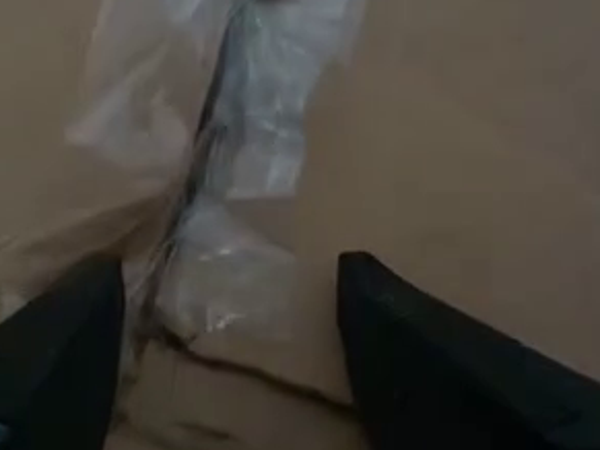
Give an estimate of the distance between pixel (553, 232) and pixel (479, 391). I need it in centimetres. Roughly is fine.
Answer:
Roughly 6 centimetres in a straight line.
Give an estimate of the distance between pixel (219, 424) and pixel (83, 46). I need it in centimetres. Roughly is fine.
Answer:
Roughly 7 centimetres in a straight line.
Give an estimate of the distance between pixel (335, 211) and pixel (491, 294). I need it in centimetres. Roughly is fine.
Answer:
Roughly 3 centimetres in a straight line.
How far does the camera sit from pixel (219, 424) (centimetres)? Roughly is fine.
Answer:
It's roughly 11 centimetres from the lens.
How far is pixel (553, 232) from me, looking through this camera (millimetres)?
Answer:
Estimated at 130 millimetres.
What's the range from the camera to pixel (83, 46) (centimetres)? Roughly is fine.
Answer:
12 centimetres.
